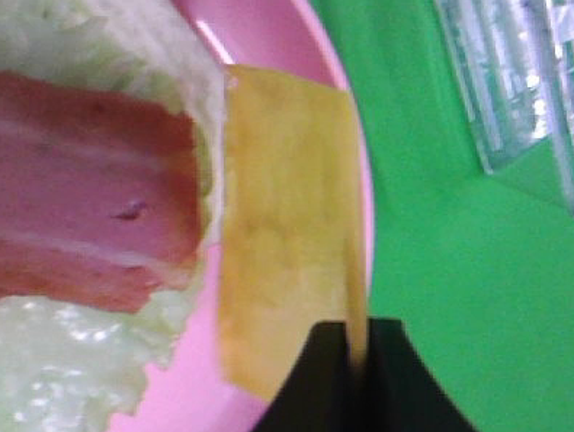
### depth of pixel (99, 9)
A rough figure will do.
16 centimeters

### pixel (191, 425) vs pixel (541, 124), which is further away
Pixel (541, 124)

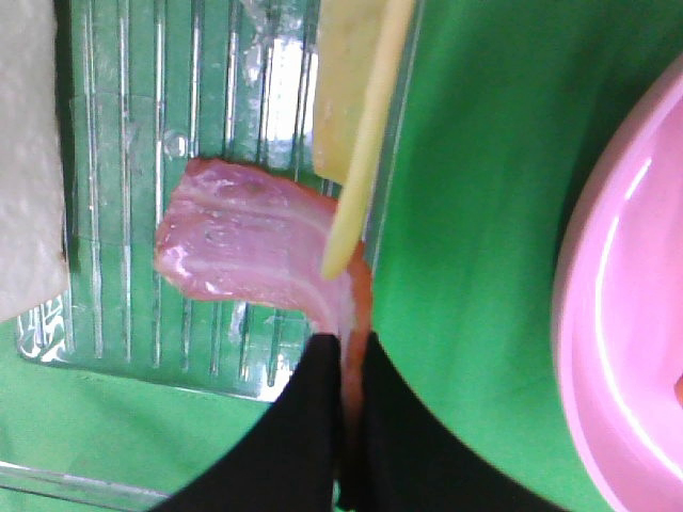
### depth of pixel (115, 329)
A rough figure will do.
19 centimeters

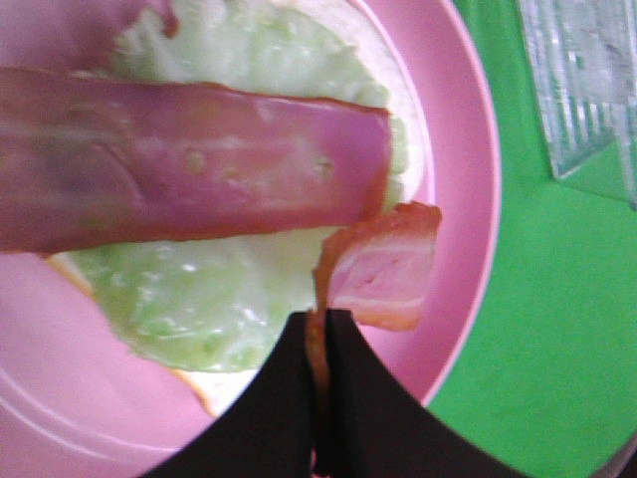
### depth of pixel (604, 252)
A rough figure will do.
31 centimeters

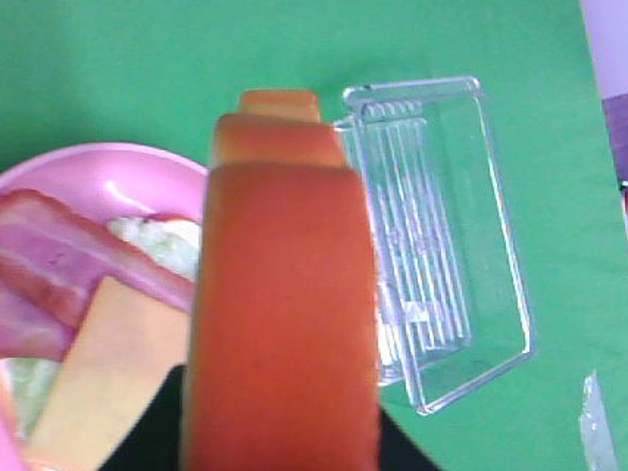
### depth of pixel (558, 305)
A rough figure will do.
63 centimeters

